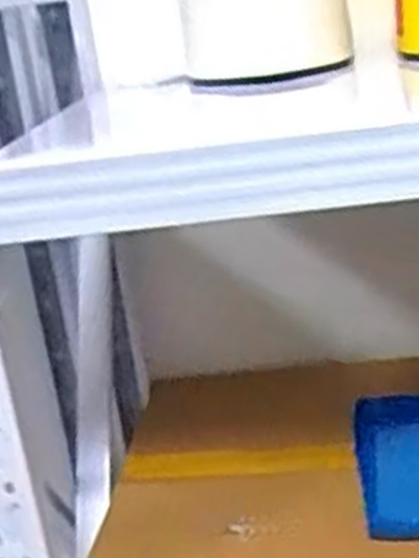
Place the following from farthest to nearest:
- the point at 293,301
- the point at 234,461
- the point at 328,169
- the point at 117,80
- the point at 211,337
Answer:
the point at 211,337 > the point at 293,301 > the point at 117,80 > the point at 234,461 > the point at 328,169

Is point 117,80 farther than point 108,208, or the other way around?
point 117,80

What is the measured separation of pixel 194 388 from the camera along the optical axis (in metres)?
1.12

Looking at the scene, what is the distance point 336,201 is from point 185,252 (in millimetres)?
572

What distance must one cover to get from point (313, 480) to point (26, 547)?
0.831 feet

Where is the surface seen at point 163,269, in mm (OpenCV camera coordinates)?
(-56, -12, 1208)

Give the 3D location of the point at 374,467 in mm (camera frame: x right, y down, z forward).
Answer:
(140, 160, 808)

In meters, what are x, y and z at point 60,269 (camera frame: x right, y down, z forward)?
(-0.162, -0.010, 1.070)

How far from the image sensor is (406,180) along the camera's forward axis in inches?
22.82

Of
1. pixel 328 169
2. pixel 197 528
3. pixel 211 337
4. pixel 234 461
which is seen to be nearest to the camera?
pixel 328 169

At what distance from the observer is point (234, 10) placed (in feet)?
3.03

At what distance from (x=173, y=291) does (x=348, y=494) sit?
48.9 cm

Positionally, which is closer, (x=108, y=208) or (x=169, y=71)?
(x=108, y=208)

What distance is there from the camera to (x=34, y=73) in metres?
1.02

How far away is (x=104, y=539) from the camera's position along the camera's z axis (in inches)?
31.24

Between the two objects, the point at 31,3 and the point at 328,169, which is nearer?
the point at 328,169

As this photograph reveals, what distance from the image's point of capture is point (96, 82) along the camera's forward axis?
3.355ft

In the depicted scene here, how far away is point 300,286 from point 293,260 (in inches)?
1.44

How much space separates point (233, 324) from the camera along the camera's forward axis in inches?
48.32

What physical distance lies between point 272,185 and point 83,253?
0.47 m

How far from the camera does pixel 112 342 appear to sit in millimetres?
1078

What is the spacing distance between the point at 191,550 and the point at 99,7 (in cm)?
55.6

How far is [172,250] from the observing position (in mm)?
1169
